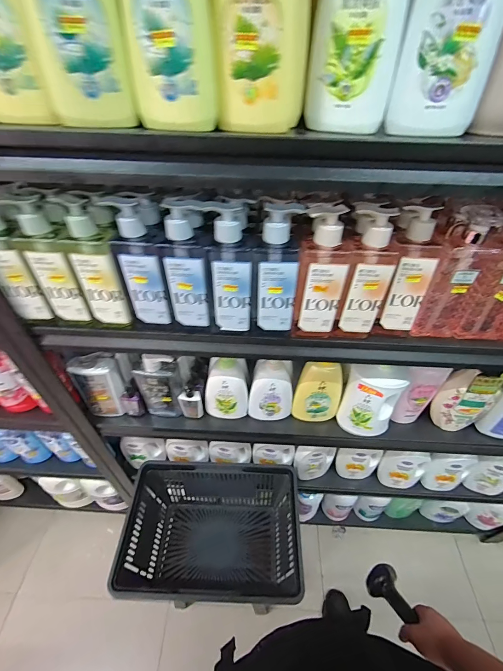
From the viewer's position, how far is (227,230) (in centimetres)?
43.4

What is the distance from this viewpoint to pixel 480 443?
82.2 cm

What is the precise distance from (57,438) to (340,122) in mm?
1094

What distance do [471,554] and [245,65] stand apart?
1.864 m

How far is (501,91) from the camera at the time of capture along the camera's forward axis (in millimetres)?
334

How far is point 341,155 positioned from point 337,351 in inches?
12.66

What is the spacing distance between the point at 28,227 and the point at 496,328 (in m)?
0.769

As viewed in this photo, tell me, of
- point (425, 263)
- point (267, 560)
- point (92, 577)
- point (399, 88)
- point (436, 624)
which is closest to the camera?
point (399, 88)

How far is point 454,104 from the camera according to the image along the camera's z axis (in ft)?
1.072

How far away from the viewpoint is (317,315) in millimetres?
510

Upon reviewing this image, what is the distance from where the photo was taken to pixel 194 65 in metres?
0.307

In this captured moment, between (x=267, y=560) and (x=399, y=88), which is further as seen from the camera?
(x=267, y=560)

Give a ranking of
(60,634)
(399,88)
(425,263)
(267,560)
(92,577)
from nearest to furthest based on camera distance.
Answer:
(399,88) < (425,263) < (267,560) < (60,634) < (92,577)

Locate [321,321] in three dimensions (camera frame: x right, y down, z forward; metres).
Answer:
(0.117, -0.023, 0.521)

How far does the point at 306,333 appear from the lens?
0.545 metres

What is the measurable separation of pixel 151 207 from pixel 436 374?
0.663 metres

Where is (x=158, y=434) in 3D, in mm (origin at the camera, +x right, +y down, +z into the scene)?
(-262, 278, 876)

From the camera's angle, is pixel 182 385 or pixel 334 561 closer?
pixel 182 385

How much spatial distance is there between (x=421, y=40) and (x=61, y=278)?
53.7 cm

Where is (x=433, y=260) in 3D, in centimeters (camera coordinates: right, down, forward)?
(27.4, -11.3, 46.6)

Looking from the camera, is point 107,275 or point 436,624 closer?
point 107,275

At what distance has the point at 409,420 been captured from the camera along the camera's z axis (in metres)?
0.800

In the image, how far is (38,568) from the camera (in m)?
1.409
